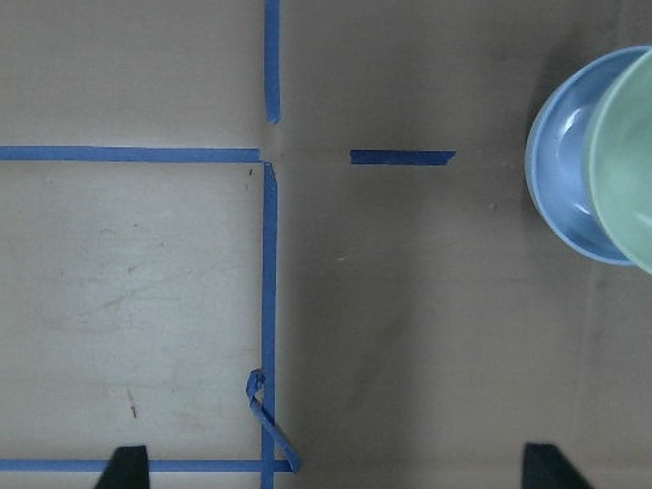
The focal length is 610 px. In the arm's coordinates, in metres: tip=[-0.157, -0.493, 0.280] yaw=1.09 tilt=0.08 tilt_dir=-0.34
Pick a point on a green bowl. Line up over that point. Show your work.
Green bowl: pixel (646, 158)
Where the gripper would land: (304, 240)
Error right in the image ≈ 0.202 m
Error up in the image ≈ 0.061 m
Image right, in the arm's axes = (cos(yaw), sin(yaw)) = (cos(1.09), sin(1.09)) = (0.462, 0.887)
Image up, in the arm's axes = (-sin(yaw), cos(yaw)) = (-0.887, 0.462)
Move = error right × image right + error up × image up = 0.202 × (0.462, 0.887) + 0.061 × (-0.887, 0.462) = (0.039, 0.207) m
New position = tip + move = (-0.157, -0.493) + (0.039, 0.207) = (-0.118, -0.286) m
Length of the move = √(0.039² + 0.207²) = 0.211 m
Lined up before the move (within 0.02 m)? 0.211 ≥ 0.02, so no
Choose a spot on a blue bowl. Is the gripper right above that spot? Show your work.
Blue bowl: pixel (558, 132)
Where the gripper would land: (304, 240)
Error right in the image ≈ 0.174 m
Error up in the image ≈ 0.075 m
Image right, in the arm's axes = (cos(yaw), sin(yaw)) = (cos(1.09), sin(1.09)) = (0.462, 0.887)
Image up, in the arm's axes = (-sin(yaw), cos(yaw)) = (-0.887, 0.462)
Move = error right × image right + error up × image up = 0.174 × (0.462, 0.887) + 0.075 × (-0.887, 0.462) = (0.014, 0.189) m
New position = tip + move = (-0.157, -0.493) + (0.014, 0.189) = (-0.143, -0.304) m
Length of the move = √(0.014² + 0.189²) = 0.190 m
Lined up (within 0.02 m)? 0.190 ≥ 0.02, so no
